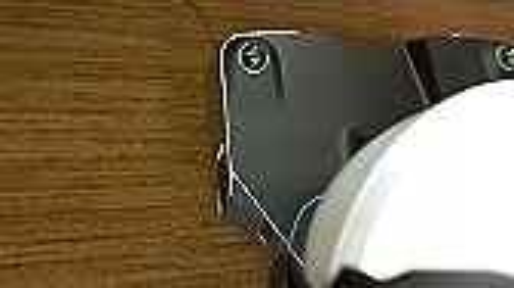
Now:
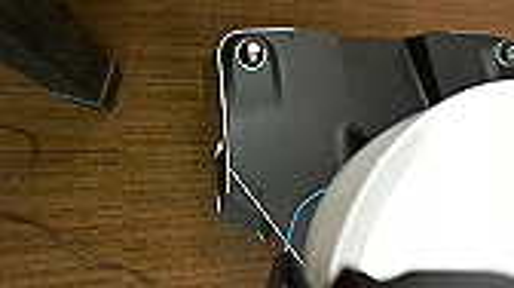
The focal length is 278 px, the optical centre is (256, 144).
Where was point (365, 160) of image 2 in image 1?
on the gripper
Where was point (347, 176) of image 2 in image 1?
on the gripper
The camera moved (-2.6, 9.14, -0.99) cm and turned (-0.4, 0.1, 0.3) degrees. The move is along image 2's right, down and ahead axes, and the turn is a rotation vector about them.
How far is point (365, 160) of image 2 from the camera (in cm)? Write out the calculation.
In image 1: it moves with the camera, so can't triangulate
Estimated depth ≈ 13.0 cm
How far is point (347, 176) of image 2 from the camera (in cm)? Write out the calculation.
In image 1: it moves with the camera, so can't triangulate
Estimated depth ≈ 13.5 cm
